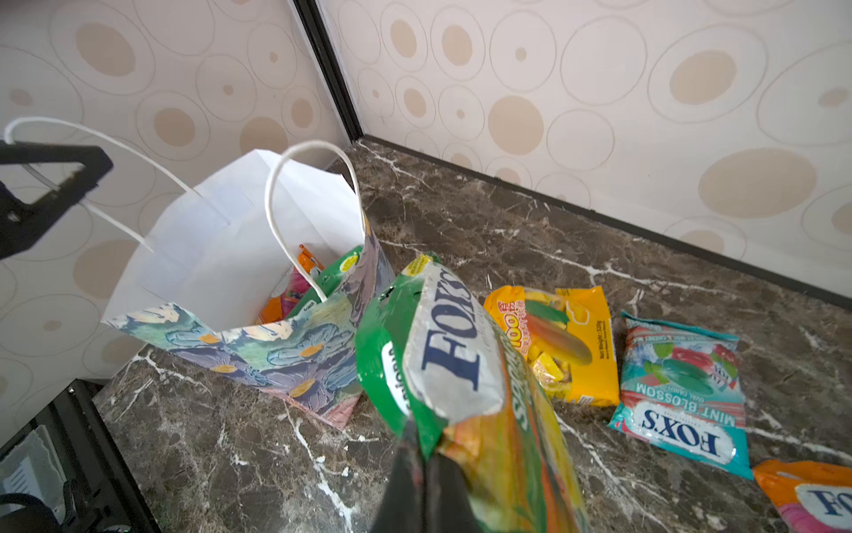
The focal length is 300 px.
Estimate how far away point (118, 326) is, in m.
0.231
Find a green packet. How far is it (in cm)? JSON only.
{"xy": [415, 354], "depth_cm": 8.8}
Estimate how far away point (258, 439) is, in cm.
42.4
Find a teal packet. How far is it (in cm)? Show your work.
Location: (681, 409)
Endpoints: (675, 452), (701, 328)
Size in pixels = √((701 − 675)² + (452 − 328)²) = 127 px
Actual size ≈ 14.9 cm
Depth = focal length × actual size ÷ size in pixels = 300 × 14.9 ÷ 127 = 35.2 cm
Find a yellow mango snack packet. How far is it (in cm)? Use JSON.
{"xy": [557, 328], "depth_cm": 36.9}
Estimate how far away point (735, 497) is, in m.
0.313
